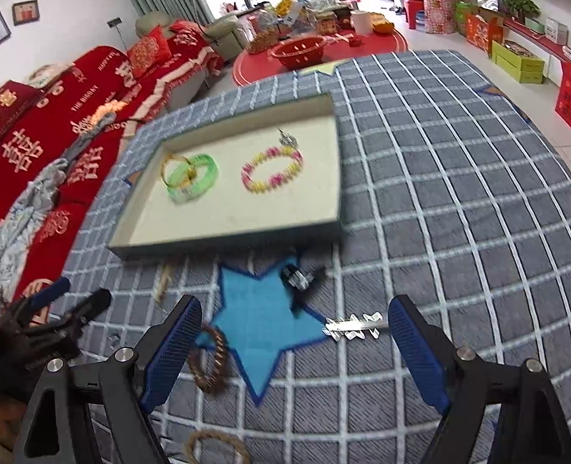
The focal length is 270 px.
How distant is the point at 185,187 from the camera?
1.070ft

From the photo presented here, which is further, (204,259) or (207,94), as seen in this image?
(207,94)

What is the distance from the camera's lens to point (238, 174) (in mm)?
322

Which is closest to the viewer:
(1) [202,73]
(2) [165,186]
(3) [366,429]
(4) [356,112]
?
(3) [366,429]

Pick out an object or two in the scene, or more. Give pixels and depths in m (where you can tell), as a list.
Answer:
- brown bead bracelet (210, 359)
- crystal hair clip (354, 327): 0.185 m
- shallow grey box (335, 172)
- pink-yellow bead bracelet (272, 169)
- blue star (261, 322): 0.212 m
- woven ring (219, 454)

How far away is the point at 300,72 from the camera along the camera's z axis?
0.46m

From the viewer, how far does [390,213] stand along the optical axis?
0.746 feet

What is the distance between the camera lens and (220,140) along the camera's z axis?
1.267ft

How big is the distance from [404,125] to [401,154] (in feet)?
0.18

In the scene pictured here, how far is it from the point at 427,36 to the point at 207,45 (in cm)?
188.7

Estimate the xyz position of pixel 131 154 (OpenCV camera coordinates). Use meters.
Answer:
(-0.341, -0.168, 0.510)

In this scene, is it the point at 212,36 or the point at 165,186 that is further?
the point at 212,36

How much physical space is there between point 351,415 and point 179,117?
602 mm

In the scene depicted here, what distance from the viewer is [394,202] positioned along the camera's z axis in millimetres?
232

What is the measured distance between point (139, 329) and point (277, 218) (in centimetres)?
19.0

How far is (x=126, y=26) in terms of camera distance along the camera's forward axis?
1956 millimetres

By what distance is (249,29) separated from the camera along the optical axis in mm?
1065

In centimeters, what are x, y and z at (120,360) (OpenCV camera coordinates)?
(-5.2, 4.1, 6.6)
